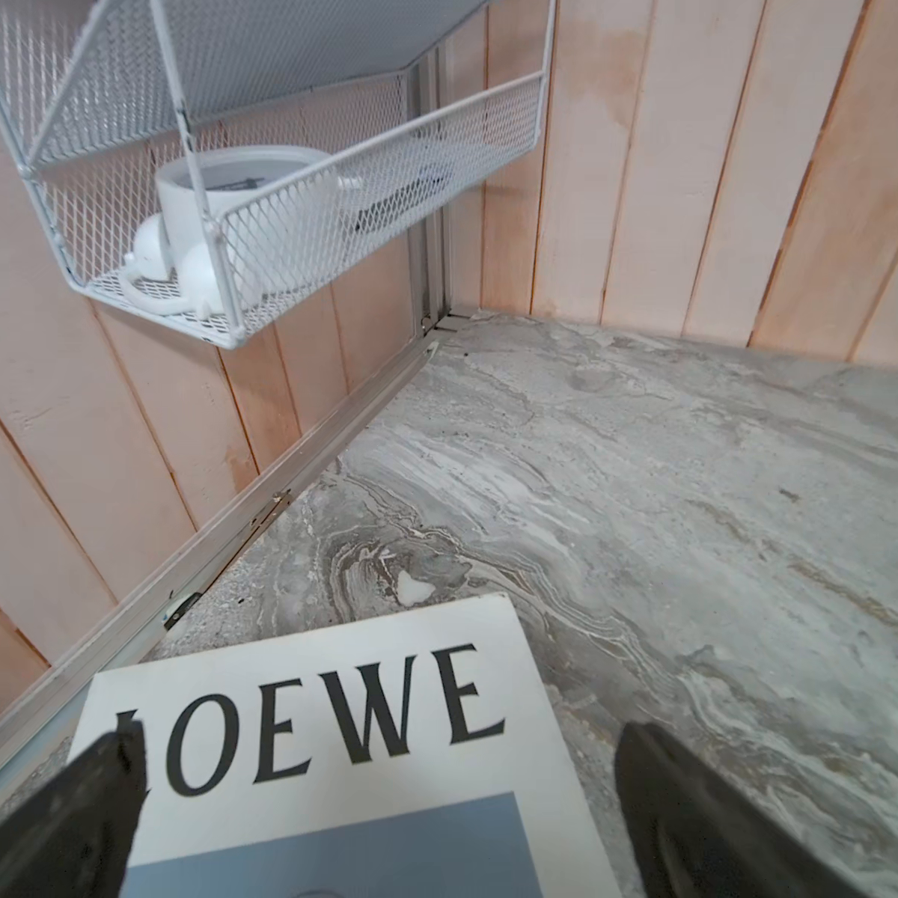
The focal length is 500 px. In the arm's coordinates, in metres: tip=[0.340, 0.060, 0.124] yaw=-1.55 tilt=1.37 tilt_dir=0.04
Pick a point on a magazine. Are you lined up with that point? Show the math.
Magazine: at (360, 762)
Going straight down, the gripper lands at: (423, 895)
Offset right in the picture ≈ -0.022 m
Offset up in the picture ≈ 0.039 m
Picture right, in the arm's axes = (cos(yaw), sin(yaw)) = (cos(-1.55), sin(-1.55)) = (0.021, -1.000)
Picture up, in the arm's axes = (-sin(yaw), cos(yaw)) = (1.000, 0.021)
Move = offset right · picture right + offset up · picture up = -0.022 · (0.021, -1.000) + 0.039 · (1.000, 0.021) = (0.039, 0.023) m
New position = tip + move = (0.340, 0.060) + (0.039, 0.023) = (0.379, 0.083) m
Length of the move = √(0.039² + 0.023²) = 0.045 m
Lined up (within 0.02 m)? 0.045 ≥ 0.02, so no
